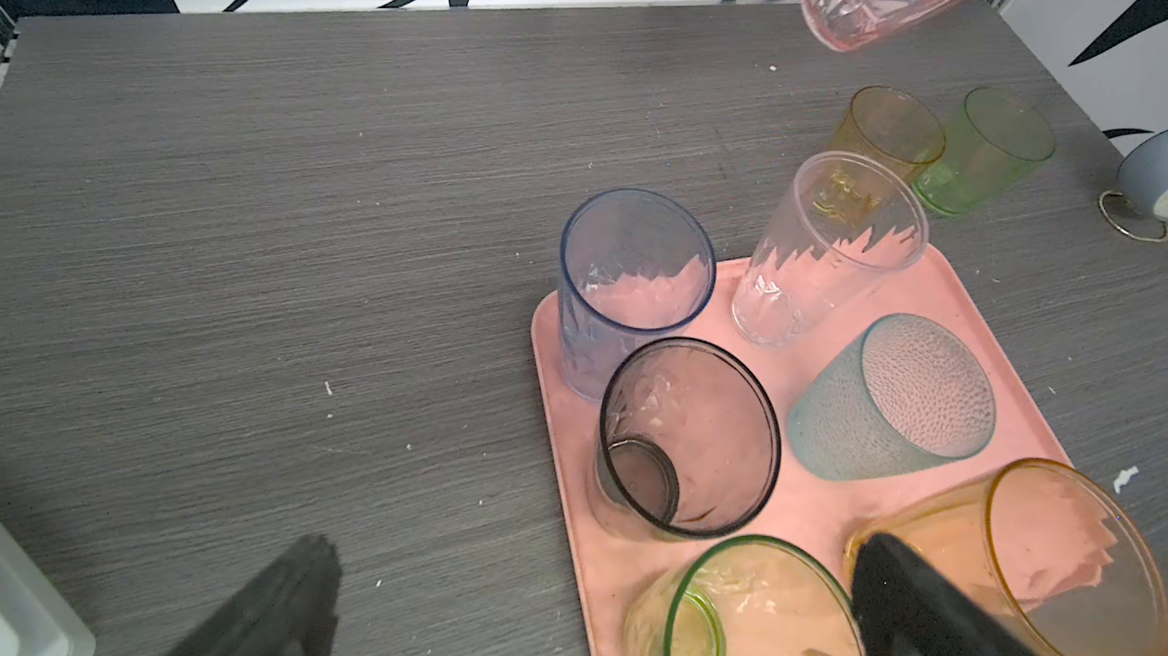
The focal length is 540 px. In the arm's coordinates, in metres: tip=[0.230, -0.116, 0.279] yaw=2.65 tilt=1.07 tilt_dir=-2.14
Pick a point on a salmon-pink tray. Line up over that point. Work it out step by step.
Salmon-pink tray: at (810, 514)
Where the gripper would land: (521, 629)
Error right in the picture ≈ 0.192 m
Error up in the picture ≈ 0.060 m
Picture right, in the arm's axes = (cos(yaw), sin(yaw)) = (cos(2.65), sin(2.65)) = (-0.882, 0.472)
Picture up, in the arm's axes = (-sin(yaw), cos(yaw)) = (-0.472, -0.882)
Move = error right × picture right + error up × picture up = 0.192 × (-0.882, 0.472) + 0.060 × (-0.472, -0.882) = (-0.198, 0.038) m
New position = tip + move = (0.230, -0.116) + (-0.198, 0.038) = (0.032, -0.078) m
Length of the move = √((-0.198)² + 0.038²) = 0.202 m
Lined up to begin with (within 0.02 m)? 0.202 ≥ 0.02, so no
